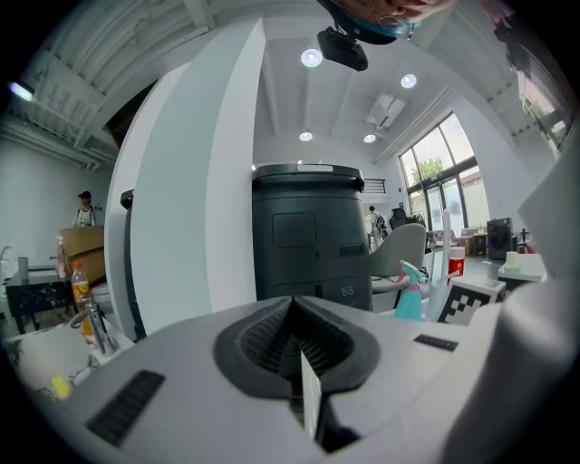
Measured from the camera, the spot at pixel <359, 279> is 0.485 m away.
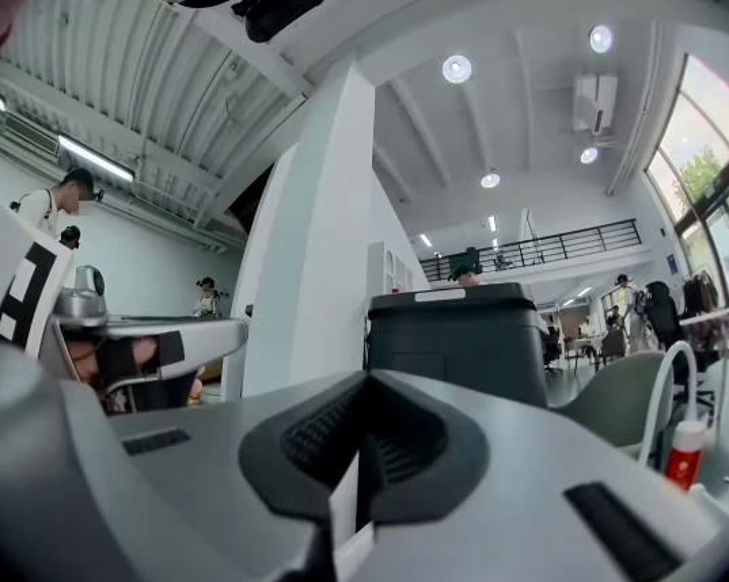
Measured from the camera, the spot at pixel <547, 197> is 3.974 m away.
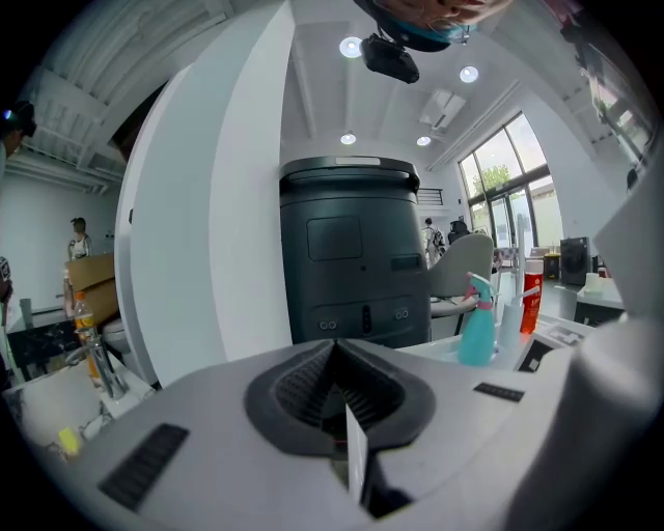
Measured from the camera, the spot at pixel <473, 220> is 4.694 m away.
